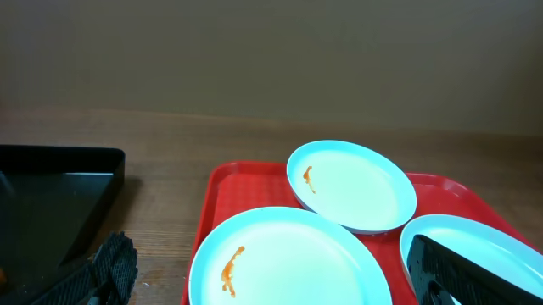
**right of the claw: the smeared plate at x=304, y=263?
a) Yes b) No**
a) Yes

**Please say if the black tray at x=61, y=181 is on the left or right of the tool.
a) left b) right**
a) left

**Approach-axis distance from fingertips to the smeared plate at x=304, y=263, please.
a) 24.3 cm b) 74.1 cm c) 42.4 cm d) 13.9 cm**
d) 13.9 cm

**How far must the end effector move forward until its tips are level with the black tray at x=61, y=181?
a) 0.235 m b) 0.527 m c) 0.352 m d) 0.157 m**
a) 0.235 m

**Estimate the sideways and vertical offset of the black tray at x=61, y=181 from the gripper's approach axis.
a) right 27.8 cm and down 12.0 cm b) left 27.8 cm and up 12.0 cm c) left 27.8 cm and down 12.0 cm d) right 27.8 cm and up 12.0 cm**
c) left 27.8 cm and down 12.0 cm

